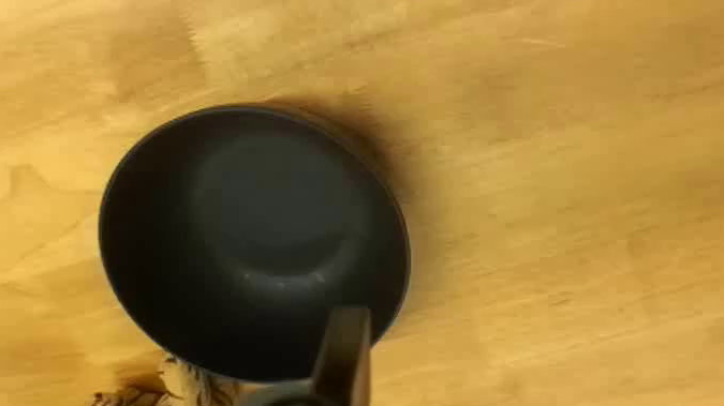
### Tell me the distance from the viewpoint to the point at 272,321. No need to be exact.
~50 cm

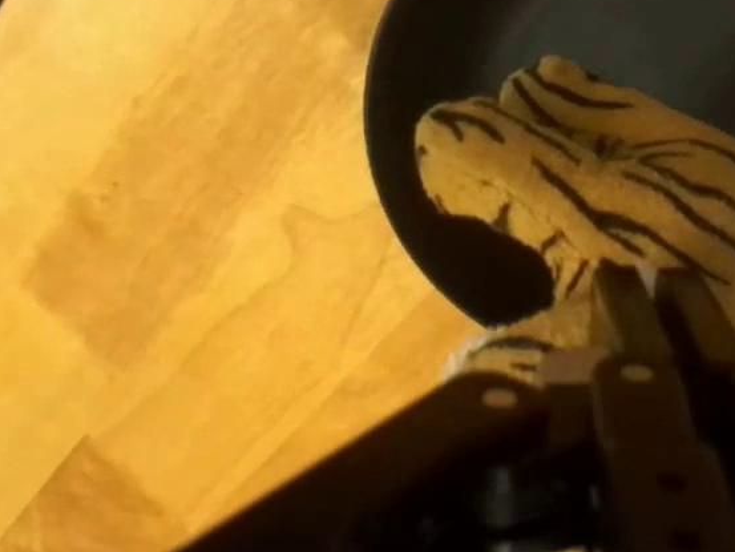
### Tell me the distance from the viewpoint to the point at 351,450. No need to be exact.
~11 cm

